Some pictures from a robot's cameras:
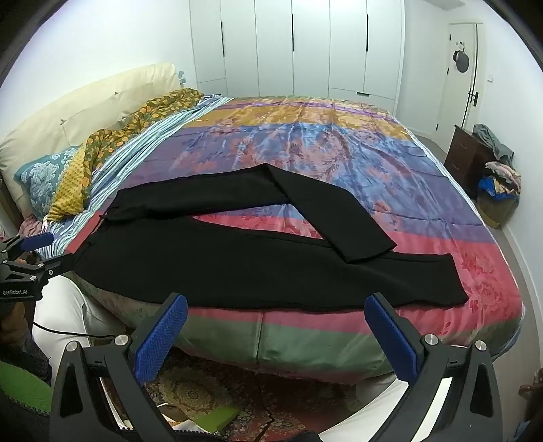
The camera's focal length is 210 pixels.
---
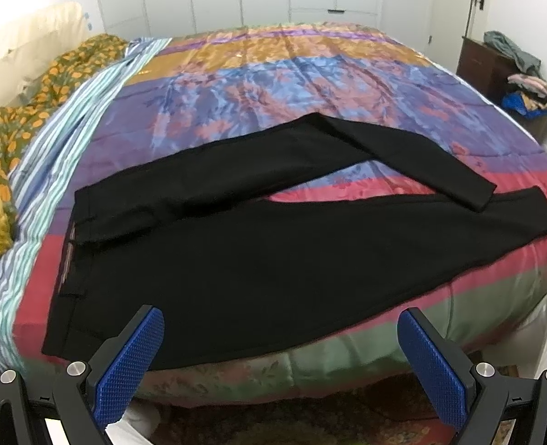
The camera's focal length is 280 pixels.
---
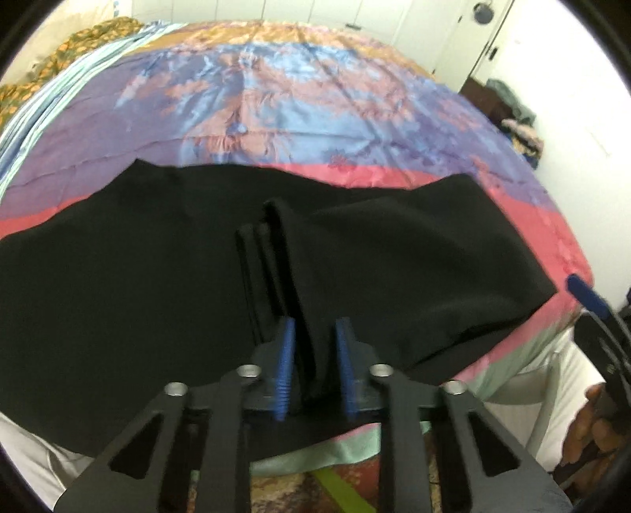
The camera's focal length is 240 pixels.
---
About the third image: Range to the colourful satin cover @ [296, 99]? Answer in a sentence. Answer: Measured from the camera, the colourful satin cover @ [296, 99] is 32.3 cm away.
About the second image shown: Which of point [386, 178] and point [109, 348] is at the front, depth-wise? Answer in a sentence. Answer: Between point [386, 178] and point [109, 348], the lens is nearest to point [109, 348].
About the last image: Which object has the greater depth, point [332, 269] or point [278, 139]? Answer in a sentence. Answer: As for point [332, 269] and point [278, 139], the farther away is point [278, 139].
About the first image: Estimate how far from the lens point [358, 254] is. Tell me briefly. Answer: The depth at point [358, 254] is 35.5 cm.
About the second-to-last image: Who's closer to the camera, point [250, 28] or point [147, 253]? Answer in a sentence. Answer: Between point [250, 28] and point [147, 253], the lens is nearest to point [147, 253].
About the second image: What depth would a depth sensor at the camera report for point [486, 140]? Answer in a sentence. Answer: The distance between the camera and point [486, 140] comes out to 54.2 cm.
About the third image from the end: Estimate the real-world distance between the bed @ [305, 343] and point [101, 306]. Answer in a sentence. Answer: The vector from the bed @ [305, 343] to point [101, 306] has a length of 50.1 cm.
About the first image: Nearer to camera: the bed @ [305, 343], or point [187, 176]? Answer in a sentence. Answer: Looking at the bed @ [305, 343] and point [187, 176], the camera sits closer to the bed @ [305, 343].
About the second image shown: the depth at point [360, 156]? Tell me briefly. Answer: The range from the camera to point [360, 156] is 50.1 cm.
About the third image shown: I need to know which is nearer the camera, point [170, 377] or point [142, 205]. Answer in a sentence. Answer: Weighing point [170, 377] against point [142, 205] for camera distance, the nearer is point [170, 377].
